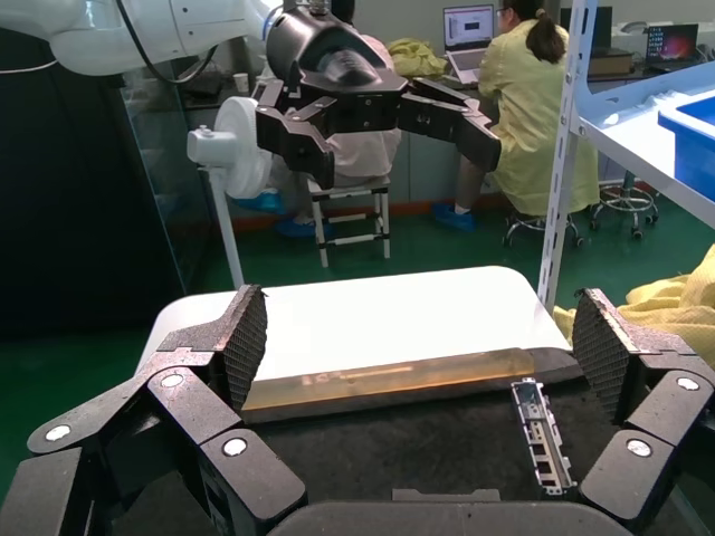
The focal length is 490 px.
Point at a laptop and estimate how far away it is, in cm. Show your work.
Pixel: (671, 39)
Edge pixels: (647, 48), (695, 48)
Apparent size = 695 − 647 = 48 px
Real size ≈ 25.5 cm
Depth = focal length × real size / apparent size = 490 × 25.5 / 48 = 260.3 cm
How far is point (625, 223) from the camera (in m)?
2.74
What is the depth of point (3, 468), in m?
1.49
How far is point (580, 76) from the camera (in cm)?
59.3
